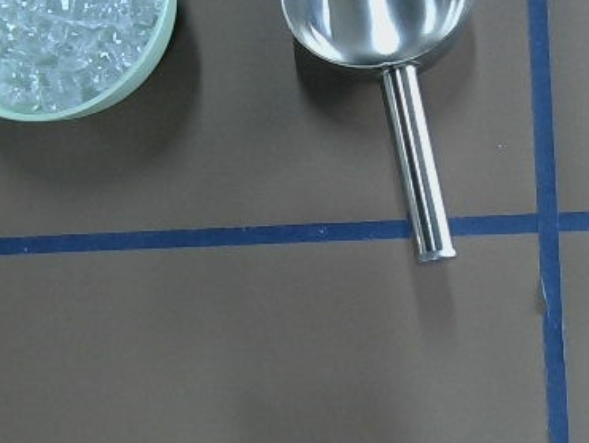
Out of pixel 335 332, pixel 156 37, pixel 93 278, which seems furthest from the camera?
pixel 93 278

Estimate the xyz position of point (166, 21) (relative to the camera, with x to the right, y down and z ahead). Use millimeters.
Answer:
(-62, -98, 364)

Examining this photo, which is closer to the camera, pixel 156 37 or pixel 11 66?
pixel 156 37

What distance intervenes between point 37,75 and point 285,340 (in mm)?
189

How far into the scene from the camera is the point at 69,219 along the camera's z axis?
1.393 ft

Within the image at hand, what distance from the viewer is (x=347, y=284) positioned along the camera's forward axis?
0.392 m

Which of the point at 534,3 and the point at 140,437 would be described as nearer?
the point at 534,3

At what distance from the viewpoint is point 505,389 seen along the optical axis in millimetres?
372

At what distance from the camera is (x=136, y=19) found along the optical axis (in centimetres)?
38.4

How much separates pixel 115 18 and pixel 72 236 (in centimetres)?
12.4

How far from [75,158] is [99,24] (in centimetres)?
8.0

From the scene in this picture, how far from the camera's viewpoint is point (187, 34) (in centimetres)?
41.8

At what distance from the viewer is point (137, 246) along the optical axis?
1.364 ft

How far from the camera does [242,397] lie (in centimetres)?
39.9

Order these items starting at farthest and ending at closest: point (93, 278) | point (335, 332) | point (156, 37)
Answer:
point (93, 278)
point (335, 332)
point (156, 37)

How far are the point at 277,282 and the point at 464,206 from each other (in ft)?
0.353

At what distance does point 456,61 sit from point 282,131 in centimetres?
10.1

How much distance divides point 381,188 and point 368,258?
0.125 ft

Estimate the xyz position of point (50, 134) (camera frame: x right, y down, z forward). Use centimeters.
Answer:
(-13.9, -5.0, 43.0)

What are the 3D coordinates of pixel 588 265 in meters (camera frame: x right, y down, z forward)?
(0.150, 0.022, 0.368)

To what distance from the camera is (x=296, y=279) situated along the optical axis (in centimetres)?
39.7

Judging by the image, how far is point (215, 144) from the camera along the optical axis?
411mm

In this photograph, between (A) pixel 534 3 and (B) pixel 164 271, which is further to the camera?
(B) pixel 164 271
